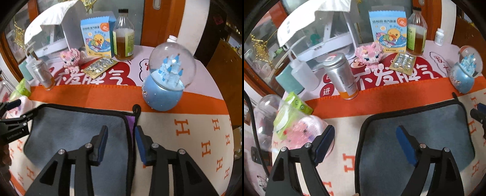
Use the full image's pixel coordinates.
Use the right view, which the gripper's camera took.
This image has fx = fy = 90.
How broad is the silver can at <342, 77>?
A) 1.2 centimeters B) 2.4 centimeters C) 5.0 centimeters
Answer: C
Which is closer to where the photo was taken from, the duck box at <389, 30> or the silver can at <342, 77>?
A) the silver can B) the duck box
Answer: A
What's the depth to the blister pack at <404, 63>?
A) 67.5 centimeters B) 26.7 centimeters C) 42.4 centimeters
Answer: B
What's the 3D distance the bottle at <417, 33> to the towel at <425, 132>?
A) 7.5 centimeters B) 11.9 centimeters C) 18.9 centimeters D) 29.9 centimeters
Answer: D
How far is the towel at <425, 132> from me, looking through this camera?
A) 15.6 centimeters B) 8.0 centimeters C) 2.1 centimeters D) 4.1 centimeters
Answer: A
